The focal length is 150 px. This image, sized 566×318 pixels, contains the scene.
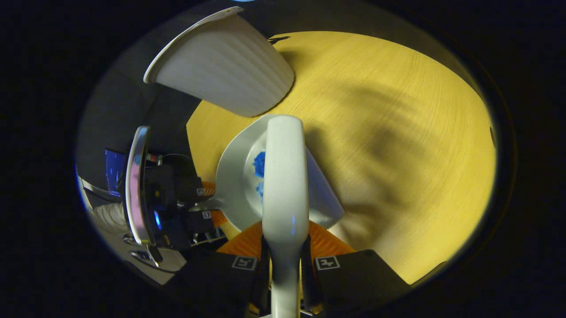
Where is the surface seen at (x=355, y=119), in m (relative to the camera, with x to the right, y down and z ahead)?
(0.124, -0.087, 0.218)

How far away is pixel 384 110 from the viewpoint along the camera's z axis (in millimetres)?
193

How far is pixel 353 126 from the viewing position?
0.22 metres

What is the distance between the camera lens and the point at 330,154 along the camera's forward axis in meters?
0.23

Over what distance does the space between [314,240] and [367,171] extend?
0.15 metres

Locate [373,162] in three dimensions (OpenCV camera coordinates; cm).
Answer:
(13.6, 0.1, 19.0)

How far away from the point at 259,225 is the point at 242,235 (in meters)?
0.02

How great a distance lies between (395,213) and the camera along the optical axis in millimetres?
152

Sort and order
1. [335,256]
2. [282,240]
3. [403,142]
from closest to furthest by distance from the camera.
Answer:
[335,256] < [282,240] < [403,142]

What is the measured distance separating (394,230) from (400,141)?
160mm

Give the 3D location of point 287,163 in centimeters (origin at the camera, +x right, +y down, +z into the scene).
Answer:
(0.2, 0.1, 11.7)

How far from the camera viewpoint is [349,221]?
0.19 metres

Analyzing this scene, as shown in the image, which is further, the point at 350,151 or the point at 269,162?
the point at 350,151

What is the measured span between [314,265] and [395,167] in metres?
0.20

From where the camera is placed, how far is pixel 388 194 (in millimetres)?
166

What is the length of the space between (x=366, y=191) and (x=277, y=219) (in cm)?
15.5

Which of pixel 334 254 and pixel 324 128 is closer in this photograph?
pixel 334 254

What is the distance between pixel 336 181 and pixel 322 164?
39 millimetres

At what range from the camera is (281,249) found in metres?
0.09

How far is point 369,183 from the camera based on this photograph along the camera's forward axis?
0.19 metres

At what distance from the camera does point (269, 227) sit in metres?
0.10

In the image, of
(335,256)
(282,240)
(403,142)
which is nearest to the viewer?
(335,256)

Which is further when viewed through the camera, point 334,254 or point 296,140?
point 296,140
